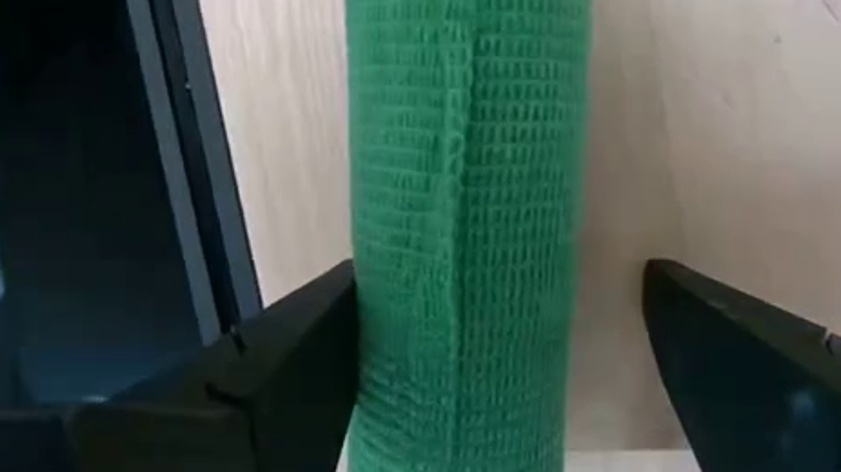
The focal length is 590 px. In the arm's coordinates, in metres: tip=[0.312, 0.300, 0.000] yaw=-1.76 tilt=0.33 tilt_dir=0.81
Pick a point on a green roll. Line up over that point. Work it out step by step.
Green roll: at (464, 164)
Going straight down, the gripper lands at: (504, 281)
Error right in the picture ≈ 0.000 m
Error up in the picture ≈ 0.026 m
Picture right, in the arm's axes = (cos(yaw), sin(yaw)) = (cos(-1.76), sin(-1.76)) = (-0.188, -0.982)
Picture up, in the arm's axes = (-sin(yaw), cos(yaw)) = (0.982, -0.188)
Move = error right × picture right + error up × picture up = 0.000 × (-0.188, -0.982) + 0.026 × (0.982, -0.188) = (0.026, -0.005) m
Goal = tip + move = (0.312, 0.300) + (0.026, -0.005) = (0.338, 0.295) m
Length of the move = √(0.026² + (-0.005)²) = 0.026 m
Lined up to begin with (within 0.02 m)? 0.026 ≥ 0.02, so no
